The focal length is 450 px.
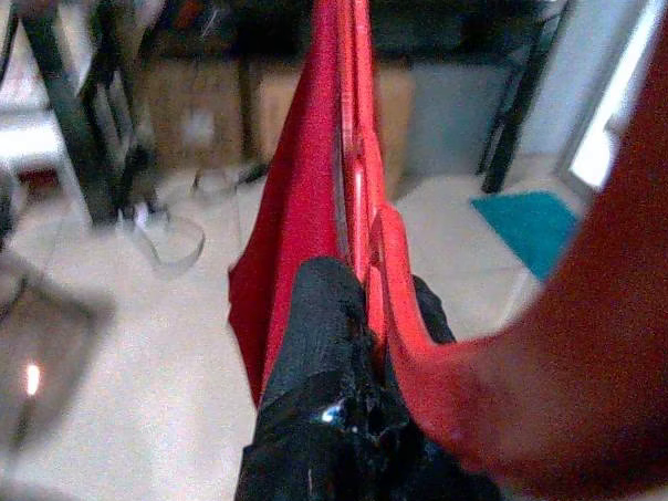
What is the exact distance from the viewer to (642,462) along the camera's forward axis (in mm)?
53

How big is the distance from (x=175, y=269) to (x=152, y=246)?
12.8cm

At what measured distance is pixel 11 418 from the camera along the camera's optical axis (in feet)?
2.836

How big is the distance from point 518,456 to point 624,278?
0.092ft

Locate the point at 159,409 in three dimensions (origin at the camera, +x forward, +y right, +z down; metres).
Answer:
(0.880, -0.348, 0.317)

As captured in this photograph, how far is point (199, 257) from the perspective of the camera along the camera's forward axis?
119.5 cm

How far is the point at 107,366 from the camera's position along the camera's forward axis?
0.942 meters

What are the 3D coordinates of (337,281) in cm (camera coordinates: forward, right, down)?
(7.9, 0.1, 0.5)

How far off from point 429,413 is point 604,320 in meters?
0.030

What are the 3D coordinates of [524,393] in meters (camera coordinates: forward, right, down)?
(0.064, 0.027, 0.020)

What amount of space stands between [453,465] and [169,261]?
3.942 ft

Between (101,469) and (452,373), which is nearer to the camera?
(452,373)

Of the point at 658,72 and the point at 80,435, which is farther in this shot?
the point at 80,435

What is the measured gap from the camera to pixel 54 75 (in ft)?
3.402

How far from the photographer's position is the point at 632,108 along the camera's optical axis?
61 mm

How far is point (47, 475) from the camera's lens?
79.7 centimetres

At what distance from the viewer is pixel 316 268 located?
8.3 centimetres

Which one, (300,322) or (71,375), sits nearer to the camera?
(300,322)

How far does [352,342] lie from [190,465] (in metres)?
0.872

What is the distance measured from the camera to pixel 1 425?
0.856 m

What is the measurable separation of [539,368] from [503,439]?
12 mm
